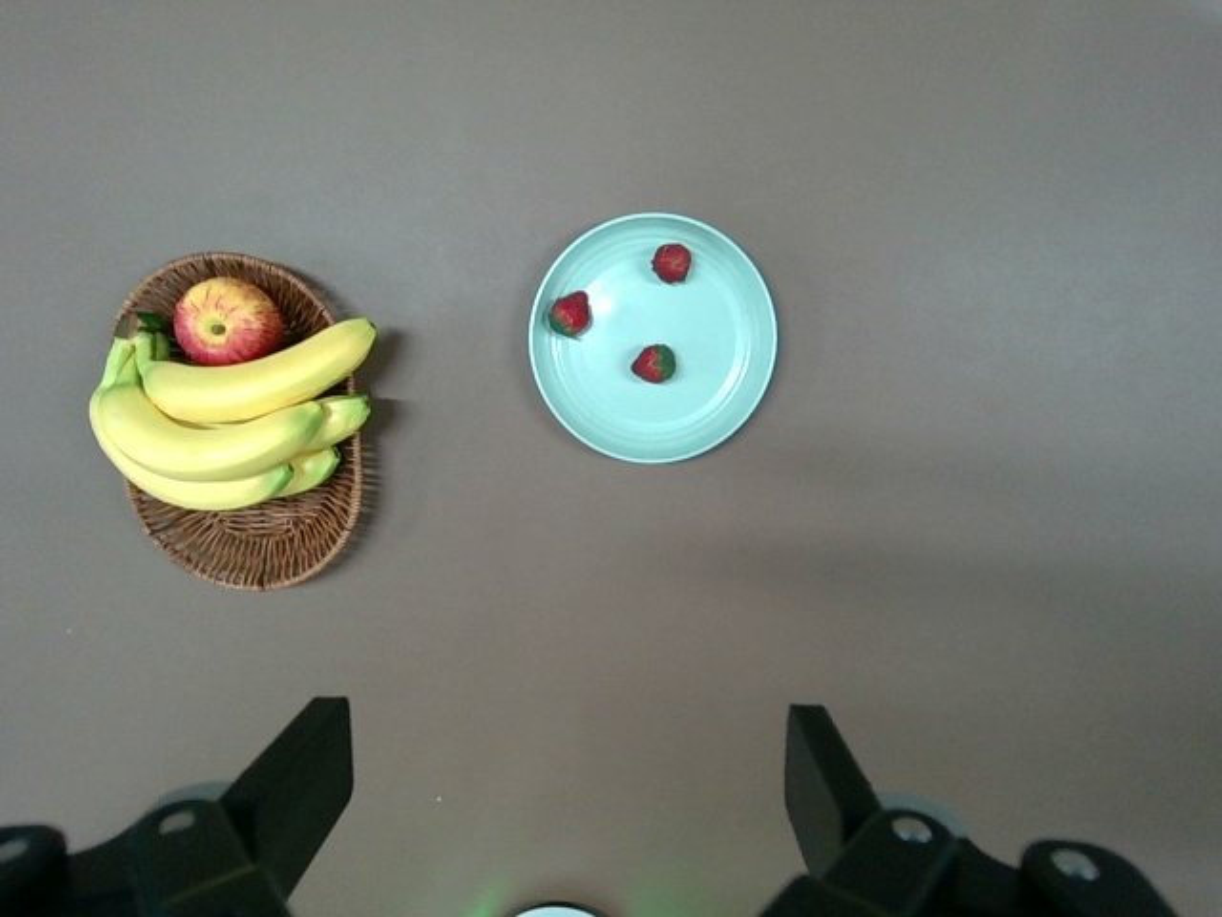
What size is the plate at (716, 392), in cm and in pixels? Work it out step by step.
Actual size: about 20.1 cm
Opposite edges: (527, 338), (778, 338)
Size in the image = 778 - 527 = 251 px
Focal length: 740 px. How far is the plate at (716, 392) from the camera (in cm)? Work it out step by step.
Distance from the camera = focal length * actual size / size in the image = 740 * 20.1 / 251 = 59.3 cm
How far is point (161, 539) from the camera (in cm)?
62.9
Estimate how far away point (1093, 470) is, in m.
0.63
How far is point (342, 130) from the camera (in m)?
0.60
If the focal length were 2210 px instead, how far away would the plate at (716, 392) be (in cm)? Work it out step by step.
Distance from the camera = focal length * actual size / size in the image = 2210 * 20.1 / 251 = 177.0 cm
